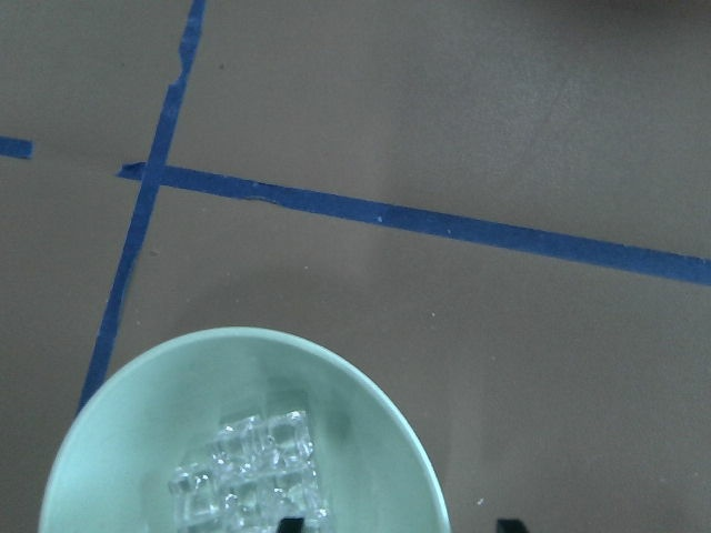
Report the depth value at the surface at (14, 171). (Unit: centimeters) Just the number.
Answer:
25.9
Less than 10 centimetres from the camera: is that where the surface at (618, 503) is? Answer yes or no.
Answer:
No
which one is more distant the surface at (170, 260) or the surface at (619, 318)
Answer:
surface at (170, 260)
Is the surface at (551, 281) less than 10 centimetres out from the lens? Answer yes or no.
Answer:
No
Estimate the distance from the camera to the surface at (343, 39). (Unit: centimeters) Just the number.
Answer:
23.7
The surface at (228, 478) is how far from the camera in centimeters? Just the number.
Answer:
20.4
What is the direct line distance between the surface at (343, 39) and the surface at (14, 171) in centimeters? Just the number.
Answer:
17.8
